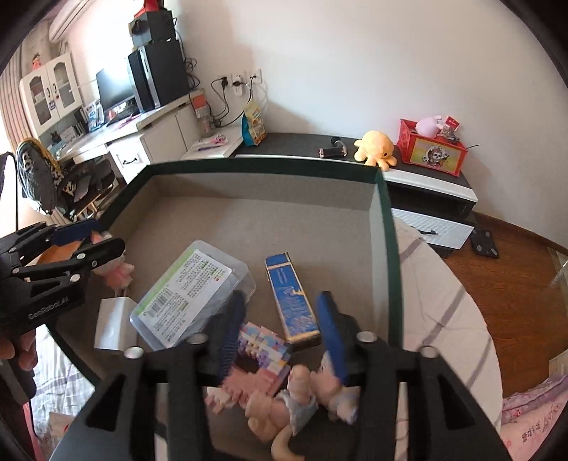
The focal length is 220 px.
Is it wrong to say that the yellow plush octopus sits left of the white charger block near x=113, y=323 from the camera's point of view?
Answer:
Yes
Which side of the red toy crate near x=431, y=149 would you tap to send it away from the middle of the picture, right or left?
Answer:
Left
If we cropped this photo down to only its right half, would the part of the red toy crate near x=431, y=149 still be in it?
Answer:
Yes
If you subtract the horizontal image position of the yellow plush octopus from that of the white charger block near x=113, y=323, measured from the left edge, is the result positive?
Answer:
No
